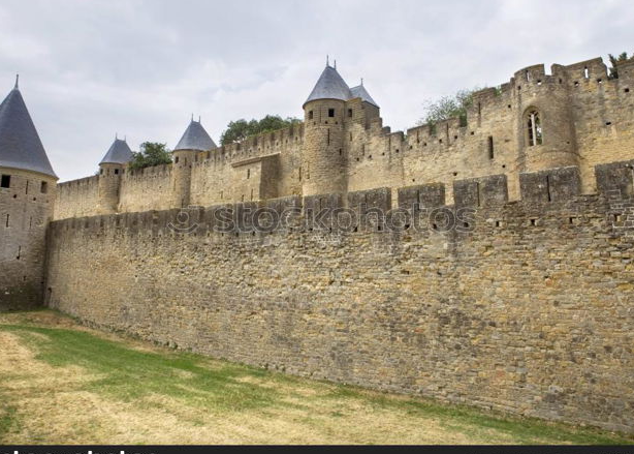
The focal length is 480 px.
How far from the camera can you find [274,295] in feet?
34.9

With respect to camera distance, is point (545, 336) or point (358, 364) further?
point (358, 364)

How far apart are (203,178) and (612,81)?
80.6 feet

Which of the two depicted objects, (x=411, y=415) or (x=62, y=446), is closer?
(x=62, y=446)

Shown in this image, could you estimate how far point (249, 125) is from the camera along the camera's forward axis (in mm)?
46492

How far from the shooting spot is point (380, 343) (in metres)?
8.95

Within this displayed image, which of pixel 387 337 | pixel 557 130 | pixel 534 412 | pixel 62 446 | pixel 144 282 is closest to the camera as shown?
pixel 62 446

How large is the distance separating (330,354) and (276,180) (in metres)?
19.8

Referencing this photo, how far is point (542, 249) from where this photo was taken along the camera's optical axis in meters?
7.54

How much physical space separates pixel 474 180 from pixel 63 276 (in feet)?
52.7

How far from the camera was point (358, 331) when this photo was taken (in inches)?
364

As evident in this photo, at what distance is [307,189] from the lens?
80.9ft

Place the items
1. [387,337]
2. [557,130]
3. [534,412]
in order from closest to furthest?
1. [534,412]
2. [387,337]
3. [557,130]

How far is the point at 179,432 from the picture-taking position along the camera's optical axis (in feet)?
20.4

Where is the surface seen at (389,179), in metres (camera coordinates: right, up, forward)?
(3.44, 2.25, 22.67)

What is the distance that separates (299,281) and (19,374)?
5655 mm

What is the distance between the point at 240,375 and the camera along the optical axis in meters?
10.1

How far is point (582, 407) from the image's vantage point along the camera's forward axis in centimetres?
698

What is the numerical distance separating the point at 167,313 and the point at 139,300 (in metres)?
1.52

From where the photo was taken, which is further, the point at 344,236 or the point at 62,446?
the point at 344,236

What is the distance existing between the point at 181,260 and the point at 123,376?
4121 millimetres

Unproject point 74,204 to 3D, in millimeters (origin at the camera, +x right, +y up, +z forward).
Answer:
(-20964, 1973, 41899)

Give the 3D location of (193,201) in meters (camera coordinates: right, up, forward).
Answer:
(-8.60, 1.80, 33.64)
